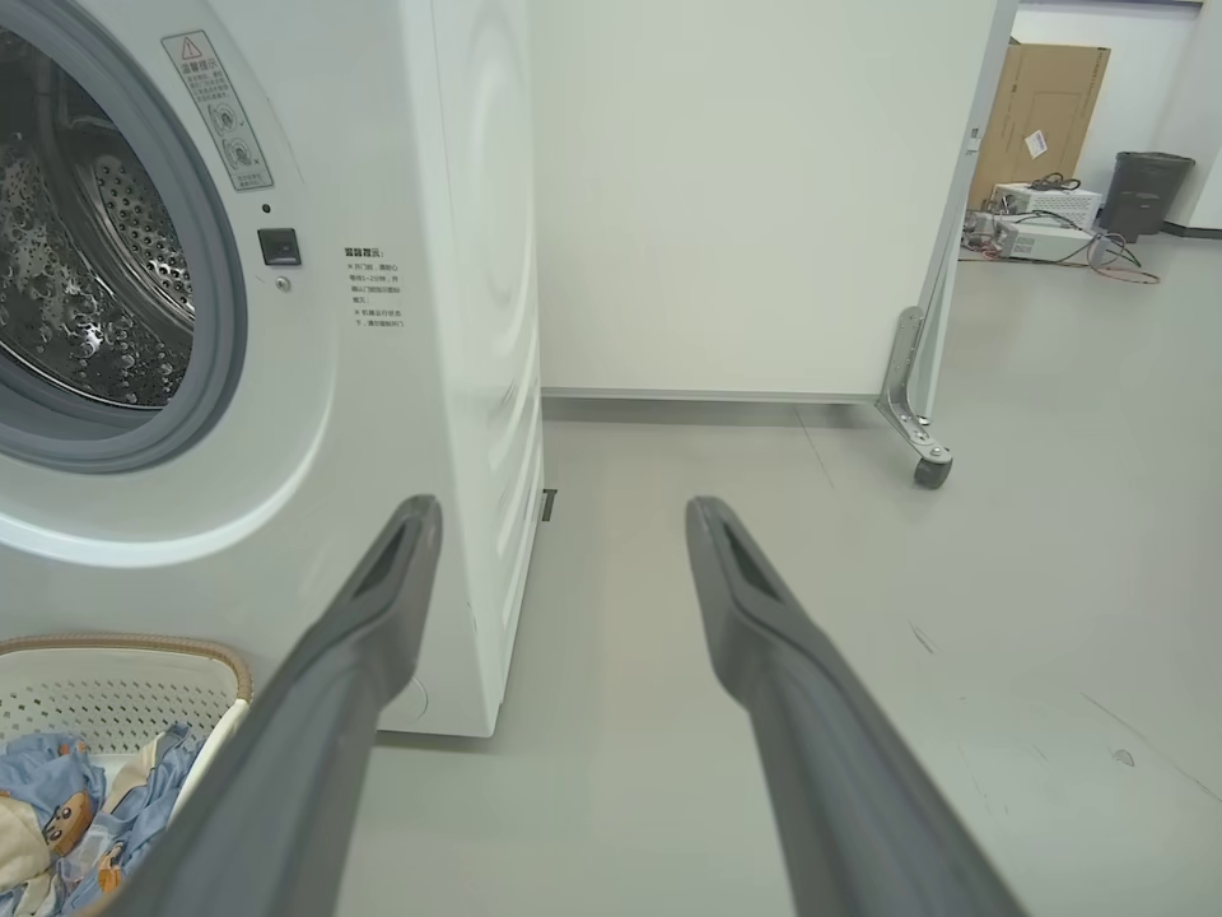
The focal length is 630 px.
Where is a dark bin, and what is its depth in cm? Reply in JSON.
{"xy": [1144, 191], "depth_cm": 225.2}
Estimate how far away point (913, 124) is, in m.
0.829
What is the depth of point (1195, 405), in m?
1.132
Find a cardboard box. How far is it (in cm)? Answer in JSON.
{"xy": [1036, 116], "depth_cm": 244.2}
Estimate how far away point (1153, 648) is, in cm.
65.5
